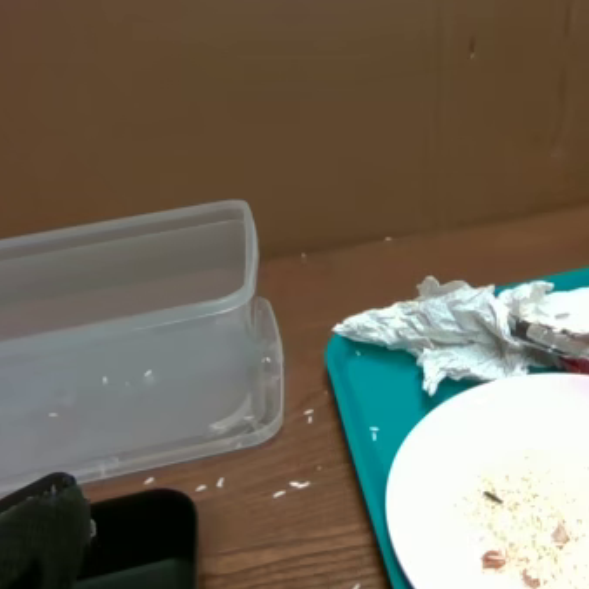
Question: Would the teal tray near <384, 401> be on the left or right hand side of a person looking over the camera's shoulder?
Answer: Right.

Question: With x increasing rightward, is the step dx from the image centre to the white plate near <548, 413> positive?
Answer: Yes.

Question: If the camera pans steadily, which direction, right or left, keeps the white plate near <548, 413> in view the longest?
Answer: Right.

Question: Which half of the photo would you search to find the part of the teal tray near <384, 401>, left or right?
Answer: Right.

